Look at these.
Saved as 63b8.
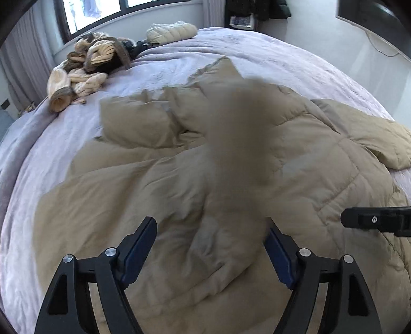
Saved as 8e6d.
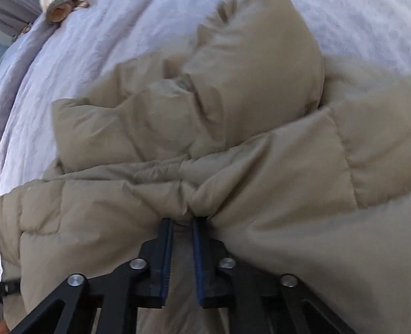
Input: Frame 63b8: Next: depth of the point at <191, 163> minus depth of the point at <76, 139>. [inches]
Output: -4.7 in, approximately.
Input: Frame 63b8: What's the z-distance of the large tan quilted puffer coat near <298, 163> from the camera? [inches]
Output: 6.8 in.
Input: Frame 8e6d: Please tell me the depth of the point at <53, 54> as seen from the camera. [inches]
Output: About 13.3 in from the camera.
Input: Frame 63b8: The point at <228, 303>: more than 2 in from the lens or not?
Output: yes
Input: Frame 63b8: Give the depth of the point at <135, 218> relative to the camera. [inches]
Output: Its depth is about 5.5 in.
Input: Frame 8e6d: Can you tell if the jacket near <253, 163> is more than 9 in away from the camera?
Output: no
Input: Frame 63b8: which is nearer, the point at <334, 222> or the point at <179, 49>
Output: The point at <334, 222> is the nearer one.
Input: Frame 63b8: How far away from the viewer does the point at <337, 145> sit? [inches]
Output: The camera is 6.9 in from the point at <337, 145>.
